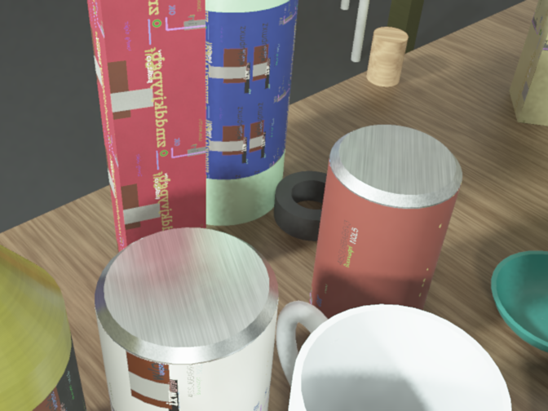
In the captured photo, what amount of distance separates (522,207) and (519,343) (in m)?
0.14

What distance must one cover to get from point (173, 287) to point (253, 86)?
16.7 centimetres

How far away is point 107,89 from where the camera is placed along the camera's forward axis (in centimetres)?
32.7

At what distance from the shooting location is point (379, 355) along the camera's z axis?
0.32 m

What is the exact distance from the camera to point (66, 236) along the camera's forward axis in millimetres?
451

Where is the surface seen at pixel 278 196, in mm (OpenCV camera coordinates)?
(3, -6, 466)

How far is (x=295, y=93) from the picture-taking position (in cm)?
194.4

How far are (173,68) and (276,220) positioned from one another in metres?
0.17

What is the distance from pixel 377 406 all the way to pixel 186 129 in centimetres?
17.2

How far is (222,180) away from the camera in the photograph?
443mm

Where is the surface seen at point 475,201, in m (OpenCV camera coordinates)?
(0.151, -0.003, 0.505)

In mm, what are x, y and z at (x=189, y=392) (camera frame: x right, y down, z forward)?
(-33, 72, 264)

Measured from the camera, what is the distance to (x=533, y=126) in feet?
1.94

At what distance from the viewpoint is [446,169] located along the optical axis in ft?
1.07

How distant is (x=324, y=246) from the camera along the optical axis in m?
0.35

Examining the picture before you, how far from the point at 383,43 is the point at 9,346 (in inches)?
18.28

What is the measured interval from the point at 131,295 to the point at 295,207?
0.668ft

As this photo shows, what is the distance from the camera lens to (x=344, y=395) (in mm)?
337
